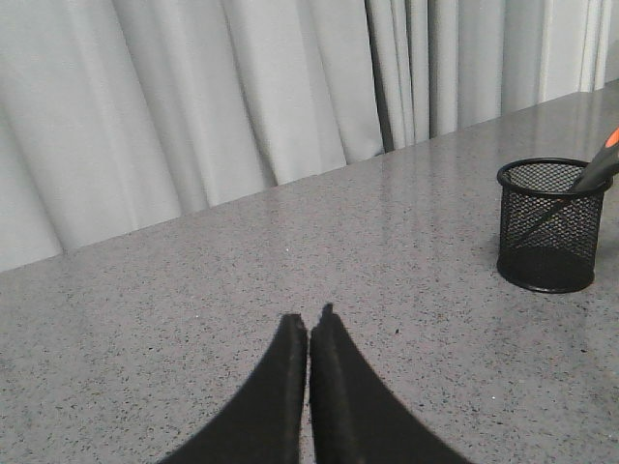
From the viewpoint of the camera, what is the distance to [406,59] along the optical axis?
0.80m

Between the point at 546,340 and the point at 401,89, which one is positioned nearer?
the point at 546,340

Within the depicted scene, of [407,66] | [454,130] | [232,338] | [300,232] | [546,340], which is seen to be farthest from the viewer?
[454,130]

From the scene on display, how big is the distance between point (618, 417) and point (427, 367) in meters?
0.12

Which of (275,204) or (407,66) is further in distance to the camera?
(407,66)

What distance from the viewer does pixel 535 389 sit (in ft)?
1.08

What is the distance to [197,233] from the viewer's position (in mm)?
619

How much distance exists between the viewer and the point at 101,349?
0.42 m

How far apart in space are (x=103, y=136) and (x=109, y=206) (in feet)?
0.32

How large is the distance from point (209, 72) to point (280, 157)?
172mm

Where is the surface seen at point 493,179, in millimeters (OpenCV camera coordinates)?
(257, -47, 670)

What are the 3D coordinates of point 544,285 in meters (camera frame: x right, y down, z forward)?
(0.205, 0.064, 0.422)

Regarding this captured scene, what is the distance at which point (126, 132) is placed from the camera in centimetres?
59.1

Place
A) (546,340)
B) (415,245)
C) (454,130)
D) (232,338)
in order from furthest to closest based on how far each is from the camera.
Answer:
(454,130) > (415,245) > (232,338) > (546,340)

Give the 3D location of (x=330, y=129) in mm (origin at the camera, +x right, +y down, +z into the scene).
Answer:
(32, -134, 759)

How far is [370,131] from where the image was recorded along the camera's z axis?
2.763 ft

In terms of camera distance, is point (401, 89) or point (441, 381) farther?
point (401, 89)

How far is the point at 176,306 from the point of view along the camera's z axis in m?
0.47

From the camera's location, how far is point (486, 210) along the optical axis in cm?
58.6

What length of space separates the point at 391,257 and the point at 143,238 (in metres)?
0.32

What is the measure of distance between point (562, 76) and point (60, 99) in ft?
3.13

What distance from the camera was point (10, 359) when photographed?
42.7 centimetres

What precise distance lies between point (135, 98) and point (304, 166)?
0.901ft
